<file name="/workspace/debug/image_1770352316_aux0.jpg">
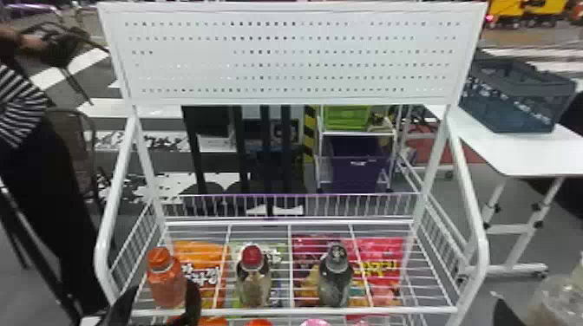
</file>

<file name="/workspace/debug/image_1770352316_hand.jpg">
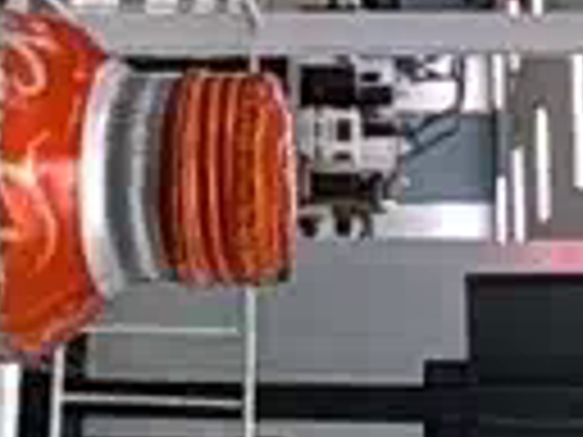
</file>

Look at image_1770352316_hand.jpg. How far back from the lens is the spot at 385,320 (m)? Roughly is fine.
1.9
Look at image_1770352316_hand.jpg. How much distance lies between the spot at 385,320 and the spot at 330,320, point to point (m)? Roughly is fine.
0.1
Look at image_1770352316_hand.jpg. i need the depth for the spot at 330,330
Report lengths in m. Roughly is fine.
2.0
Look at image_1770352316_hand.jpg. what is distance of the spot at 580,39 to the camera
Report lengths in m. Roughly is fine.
0.4
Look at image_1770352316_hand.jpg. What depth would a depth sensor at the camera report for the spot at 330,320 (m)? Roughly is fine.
2.0
